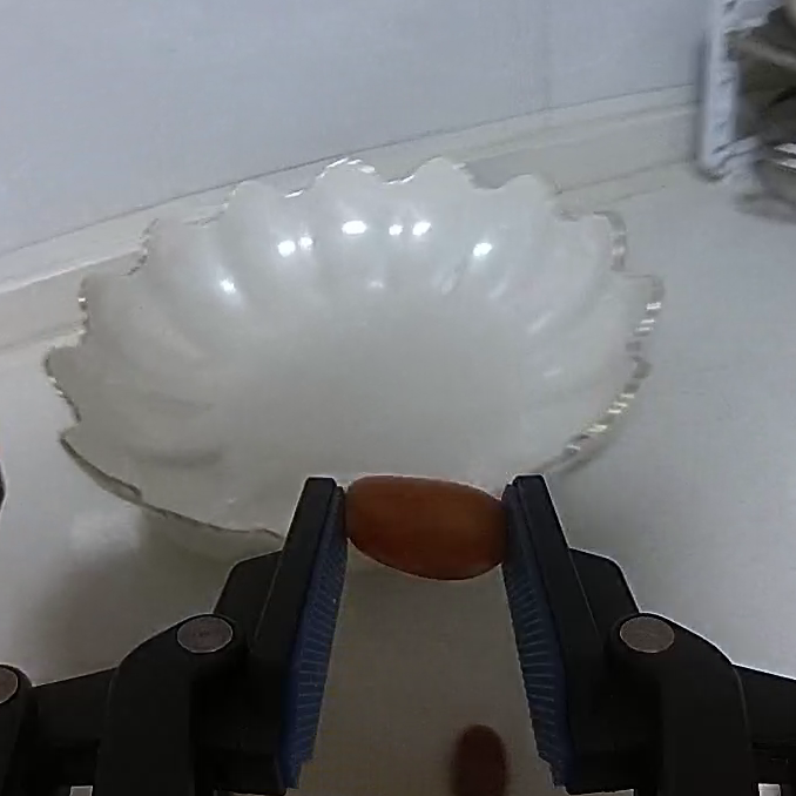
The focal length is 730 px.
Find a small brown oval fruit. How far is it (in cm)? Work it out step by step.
Pixel: (442, 531)
Endpoints: (419, 575), (429, 479)
Span in the image = √((429 - 419)² + (575 - 479)²) = 97 px
Physical span ≈ 1.6 cm
Depth = focal length · physical span / span in the image = 730 · 1.6 / 97 = 12.0 cm
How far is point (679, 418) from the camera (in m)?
0.340
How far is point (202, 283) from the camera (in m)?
0.413
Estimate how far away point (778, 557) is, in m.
0.266
